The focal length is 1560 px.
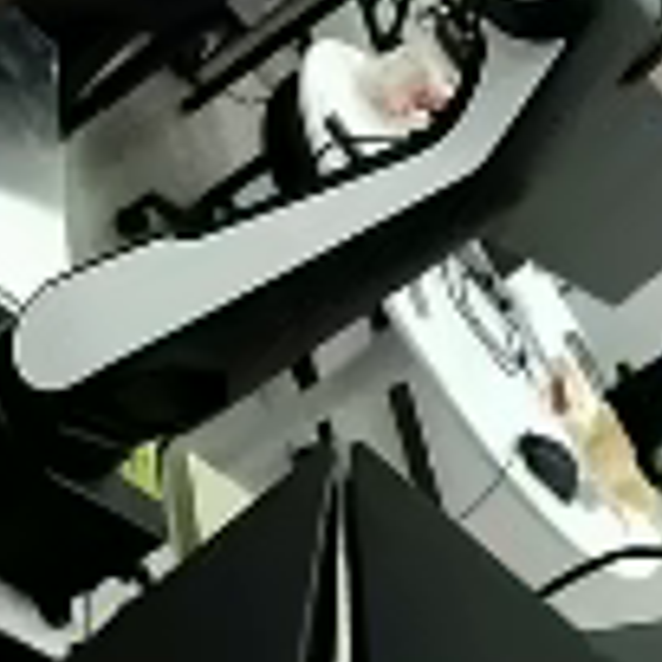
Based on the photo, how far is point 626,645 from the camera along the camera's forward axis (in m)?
0.472

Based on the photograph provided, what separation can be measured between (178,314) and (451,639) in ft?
1.809

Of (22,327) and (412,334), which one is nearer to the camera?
(22,327)

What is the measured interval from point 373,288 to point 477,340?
1.230 meters

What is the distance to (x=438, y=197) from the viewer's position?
668 millimetres

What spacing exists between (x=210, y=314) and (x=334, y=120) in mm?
1230

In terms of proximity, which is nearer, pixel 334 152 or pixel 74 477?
pixel 74 477

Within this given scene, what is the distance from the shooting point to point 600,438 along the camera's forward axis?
2216 millimetres

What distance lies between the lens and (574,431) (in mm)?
2102

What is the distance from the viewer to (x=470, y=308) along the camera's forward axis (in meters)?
1.965

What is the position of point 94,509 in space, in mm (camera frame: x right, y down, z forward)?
(-109, 82, 724)

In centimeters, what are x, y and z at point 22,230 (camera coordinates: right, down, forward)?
(-20.1, -6.6, 101.6)

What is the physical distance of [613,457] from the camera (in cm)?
222.2

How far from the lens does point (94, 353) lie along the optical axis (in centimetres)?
68.7

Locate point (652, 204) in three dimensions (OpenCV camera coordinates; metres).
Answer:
(0.427, -0.168, 2.065)

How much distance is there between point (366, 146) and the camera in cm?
192.5

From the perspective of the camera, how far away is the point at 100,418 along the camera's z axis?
70.1 cm

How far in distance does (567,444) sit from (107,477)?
1.366m

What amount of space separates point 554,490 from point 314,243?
1.243m

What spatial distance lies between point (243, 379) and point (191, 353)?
1.23 inches
